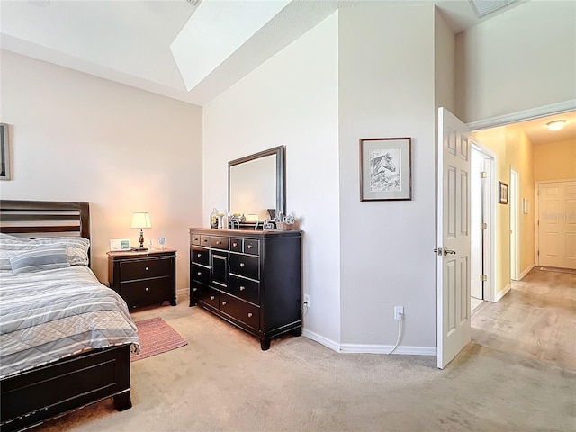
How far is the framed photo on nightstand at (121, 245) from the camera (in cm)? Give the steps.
Edges: (109, 245), (130, 244)
Actual size ≈ 27.5 cm
Size in the image = √((130 − 109)² + (245 − 244)²) = 21 px
Focal length ≈ 280 px
Depth = focal length × actual size / size in the image = 280 × 27.5 / 21 = 366.7 cm
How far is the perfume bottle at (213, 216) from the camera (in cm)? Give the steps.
Edges: (214, 208), (213, 228)
Actual size ≈ 27.1 cm
Size in the image = √((214 − 213)² + (228 − 208)²) = 20 px
Depth = focal length × actual size / size in the image = 280 × 27.1 / 20 = 379.4 cm
